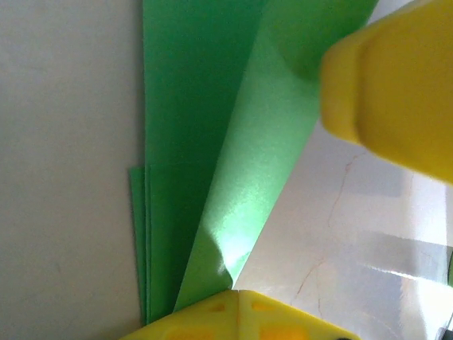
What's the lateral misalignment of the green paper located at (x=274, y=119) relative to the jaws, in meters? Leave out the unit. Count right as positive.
0.011
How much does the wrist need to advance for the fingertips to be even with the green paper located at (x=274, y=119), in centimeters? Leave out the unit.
2.4
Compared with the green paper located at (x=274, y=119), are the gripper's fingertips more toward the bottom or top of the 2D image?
bottom
